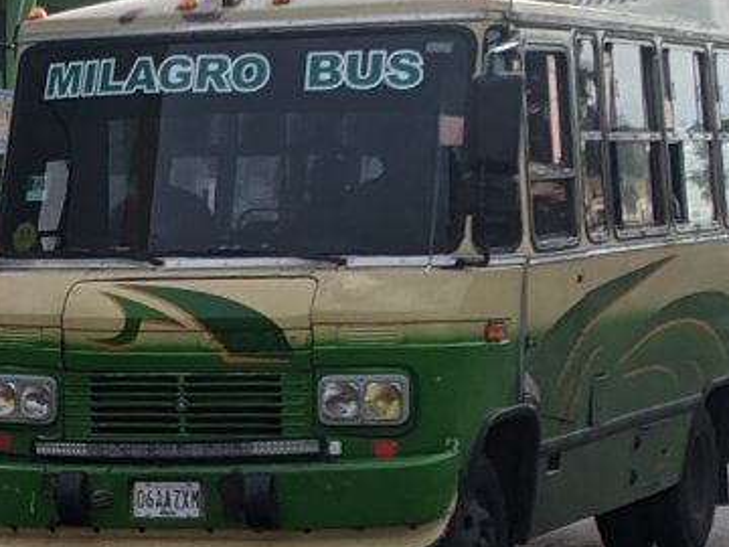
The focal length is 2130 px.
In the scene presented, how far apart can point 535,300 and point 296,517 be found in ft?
5.11

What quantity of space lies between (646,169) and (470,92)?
7.81ft

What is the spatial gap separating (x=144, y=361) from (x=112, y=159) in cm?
107

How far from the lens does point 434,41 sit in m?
8.94

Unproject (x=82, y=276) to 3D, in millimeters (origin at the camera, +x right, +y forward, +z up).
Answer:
(-1176, 8873, -13)

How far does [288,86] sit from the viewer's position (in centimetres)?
904

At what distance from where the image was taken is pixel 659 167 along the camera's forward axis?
36.2 feet

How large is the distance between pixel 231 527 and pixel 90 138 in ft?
6.24

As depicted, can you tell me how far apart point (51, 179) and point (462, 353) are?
2.04 m

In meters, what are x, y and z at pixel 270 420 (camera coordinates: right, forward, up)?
(-0.37, 8.46, -0.58)

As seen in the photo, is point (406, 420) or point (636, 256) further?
point (636, 256)

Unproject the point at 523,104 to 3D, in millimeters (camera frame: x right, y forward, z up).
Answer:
(668, 8934, 710)

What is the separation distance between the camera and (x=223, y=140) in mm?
9019

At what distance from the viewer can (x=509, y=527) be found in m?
9.31

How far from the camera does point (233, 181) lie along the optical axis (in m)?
8.96

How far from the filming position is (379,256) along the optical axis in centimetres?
866

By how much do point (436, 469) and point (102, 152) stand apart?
2.08m

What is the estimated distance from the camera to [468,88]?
29.0 feet

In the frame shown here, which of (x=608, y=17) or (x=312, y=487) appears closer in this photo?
(x=312, y=487)

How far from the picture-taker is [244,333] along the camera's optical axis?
844cm

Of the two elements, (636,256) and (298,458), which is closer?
(298,458)
